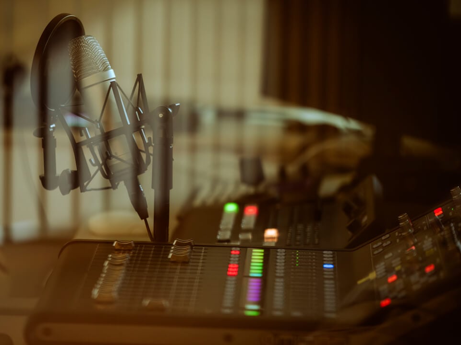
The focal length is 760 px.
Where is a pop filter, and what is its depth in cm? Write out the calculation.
Pixel: (54, 63)
Edge pixels: (47, 108), (64, 13)
Span in pixels = sqrt((64 - 47)^2 + (108 - 13)^2) = 97 px
Actual span ≈ 12.0 cm
Depth = focal length * actual span / span in pixels = 760 * 12.0 / 97 = 94.0 cm
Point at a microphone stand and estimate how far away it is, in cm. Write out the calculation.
Pixel: (162, 167)
Edge pixels: (160, 241), (163, 106)
Span in pixels = sqrt((163 - 160)^2 + (241 - 106)^2) = 135 px
Actual span ≈ 17.8 cm
Depth = focal length * actual span / span in pixels = 760 * 17.8 / 135 = 100.2 cm
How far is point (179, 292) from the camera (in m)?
0.889
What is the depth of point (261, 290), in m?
0.887
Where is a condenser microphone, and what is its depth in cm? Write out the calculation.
Pixel: (102, 110)
Edge pixels: (79, 37), (143, 218)
Span in pixels = sqrt((143 - 79)^2 + (218 - 37)^2) = 192 px
Actual span ≈ 25.0 cm
Depth = focal length * actual span / span in pixels = 760 * 25.0 / 192 = 99.0 cm
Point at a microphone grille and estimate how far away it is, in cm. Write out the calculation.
Pixel: (87, 57)
Edge pixels: (78, 37), (94, 73)
Span in pixels = sqrt((94 - 78)^2 + (73 - 37)^2) = 39 px
Actual span ≈ 5.1 cm
Depth = focal length * actual span / span in pixels = 760 * 5.1 / 39 = 99.4 cm
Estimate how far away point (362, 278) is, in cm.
89.5
